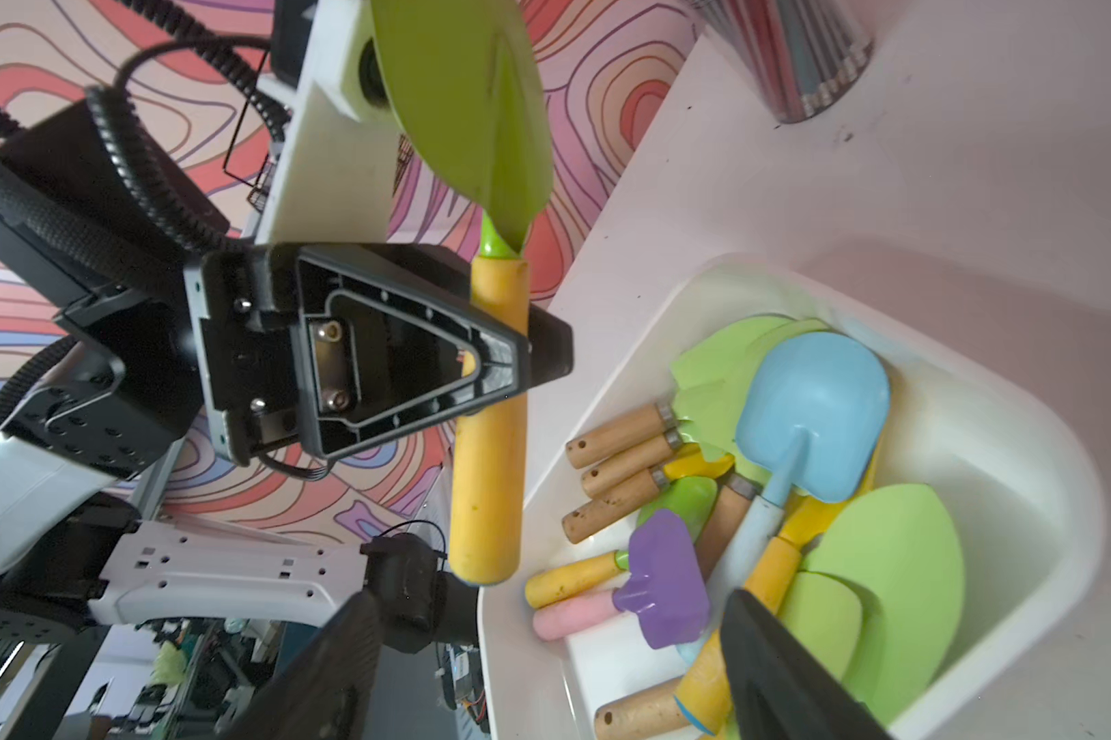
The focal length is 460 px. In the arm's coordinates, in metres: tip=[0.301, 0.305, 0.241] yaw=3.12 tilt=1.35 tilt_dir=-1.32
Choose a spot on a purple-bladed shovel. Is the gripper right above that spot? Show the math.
Purple-bladed shovel: at (663, 592)
Spot straight below the gripper: (948, 726)
Error right in the image ≈ -0.108 m
Error up in the image ≈ 0.068 m
Image right, in the arm's axes = (cos(yaw), sin(yaw)) = (cos(3.12), sin(3.12)) = (-1.000, 0.022)
Image up, in the arm's axes = (-sin(yaw), cos(yaw)) = (-0.022, -1.000)
Move = error right × image right + error up × image up = -0.108 × (-1.000, 0.022) + 0.068 × (-0.022, -1.000) = (0.107, -0.070) m
Goal = tip + move = (0.301, 0.305) + (0.107, -0.070) = (0.408, 0.235) m
Distance to move = √(0.107² + (-0.070)²) = 0.128 m
Lined up (within 0.02 m)? 0.128 ≥ 0.02, so no
